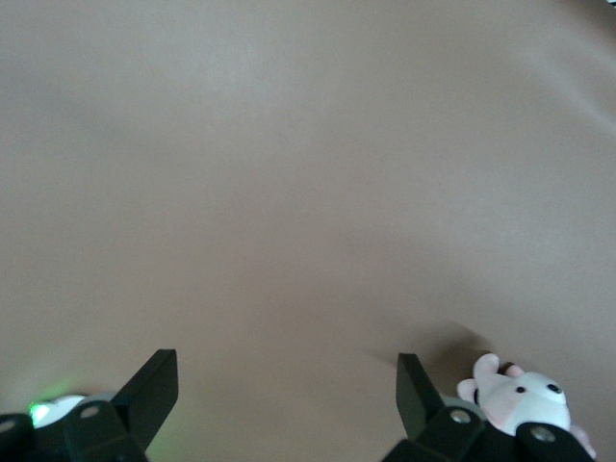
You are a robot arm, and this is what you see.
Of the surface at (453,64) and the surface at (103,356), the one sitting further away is the surface at (103,356).
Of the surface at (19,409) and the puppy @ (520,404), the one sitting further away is the surface at (19,409).
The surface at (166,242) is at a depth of 584 mm.
